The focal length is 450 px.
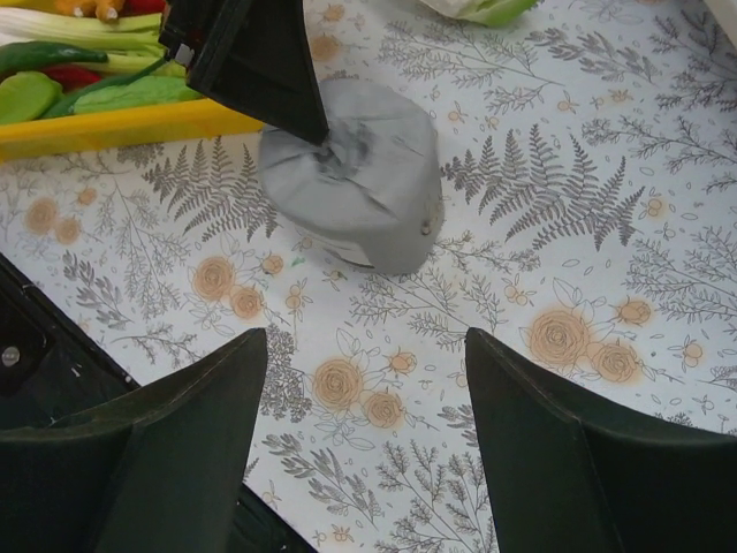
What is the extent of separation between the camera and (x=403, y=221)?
0.882 feet

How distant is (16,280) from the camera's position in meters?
0.449

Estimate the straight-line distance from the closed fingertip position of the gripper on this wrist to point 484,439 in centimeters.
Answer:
4.8

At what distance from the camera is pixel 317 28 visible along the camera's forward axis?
0.433 m

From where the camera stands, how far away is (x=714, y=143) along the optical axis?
0.335 meters

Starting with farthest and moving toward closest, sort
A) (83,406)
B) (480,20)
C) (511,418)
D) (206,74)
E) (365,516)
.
(83,406) → (480,20) → (365,516) → (206,74) → (511,418)

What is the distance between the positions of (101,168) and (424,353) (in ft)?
1.220

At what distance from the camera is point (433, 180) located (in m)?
0.283

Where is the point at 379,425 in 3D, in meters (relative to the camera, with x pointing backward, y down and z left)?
(-0.347, 0.110, -0.008)

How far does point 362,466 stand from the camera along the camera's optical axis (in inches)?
13.52

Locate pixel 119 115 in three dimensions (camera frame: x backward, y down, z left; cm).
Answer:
(-38.4, -14.2, 21.4)

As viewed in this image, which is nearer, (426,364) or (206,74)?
(206,74)

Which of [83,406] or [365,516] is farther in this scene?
[83,406]

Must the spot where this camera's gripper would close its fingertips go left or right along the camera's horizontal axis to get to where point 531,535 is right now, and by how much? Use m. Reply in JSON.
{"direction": "right", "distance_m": 0.034}

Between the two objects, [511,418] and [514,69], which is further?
[514,69]

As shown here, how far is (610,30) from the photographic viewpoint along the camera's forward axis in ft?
1.215

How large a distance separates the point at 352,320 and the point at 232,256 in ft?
0.415

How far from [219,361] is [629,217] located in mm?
332

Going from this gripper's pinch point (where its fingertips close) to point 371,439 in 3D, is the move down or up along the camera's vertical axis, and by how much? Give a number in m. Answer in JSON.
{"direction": "down", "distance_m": 0.102}

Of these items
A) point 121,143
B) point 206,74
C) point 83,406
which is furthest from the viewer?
point 121,143

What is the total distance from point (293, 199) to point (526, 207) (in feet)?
0.616

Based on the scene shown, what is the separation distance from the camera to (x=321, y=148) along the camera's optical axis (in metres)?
0.278

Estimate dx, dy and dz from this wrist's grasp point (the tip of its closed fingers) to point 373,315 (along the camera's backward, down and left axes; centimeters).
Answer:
(-21.5, 0.8, -0.5)

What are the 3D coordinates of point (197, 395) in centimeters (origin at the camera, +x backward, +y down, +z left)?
(-9.1, 2.3, 3.4)

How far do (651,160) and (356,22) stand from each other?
28.6 cm

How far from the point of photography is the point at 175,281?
16.13 inches

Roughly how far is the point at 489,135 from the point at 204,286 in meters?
0.279
